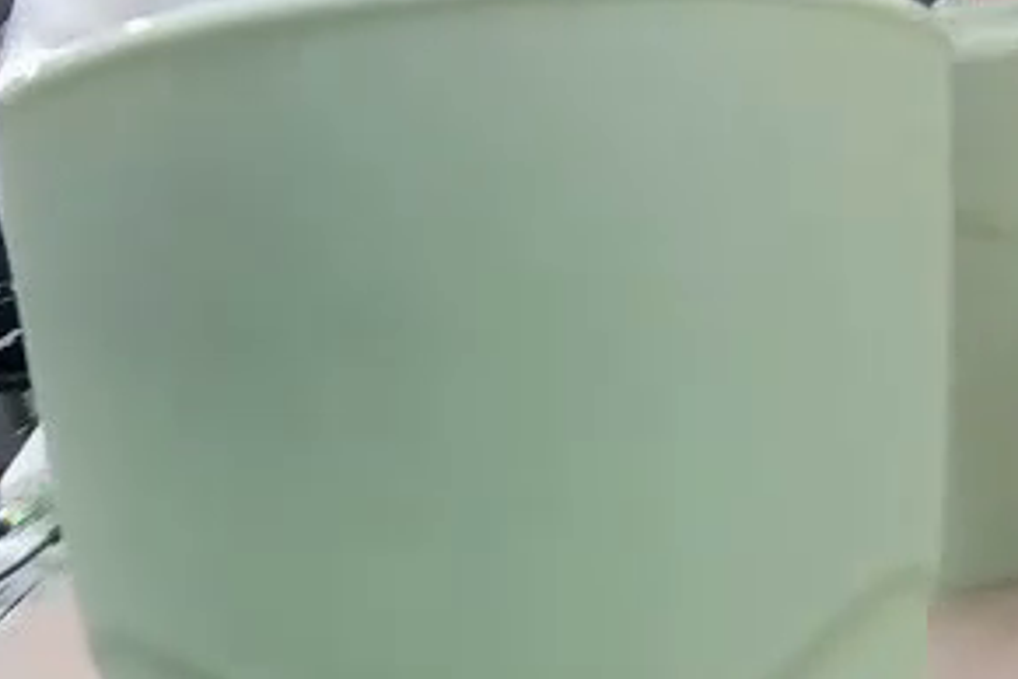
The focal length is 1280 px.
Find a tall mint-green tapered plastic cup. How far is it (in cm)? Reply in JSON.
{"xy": [488, 316], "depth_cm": 6.5}
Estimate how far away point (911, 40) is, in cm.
7.3
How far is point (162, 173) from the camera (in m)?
0.068
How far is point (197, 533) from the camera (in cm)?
7.6
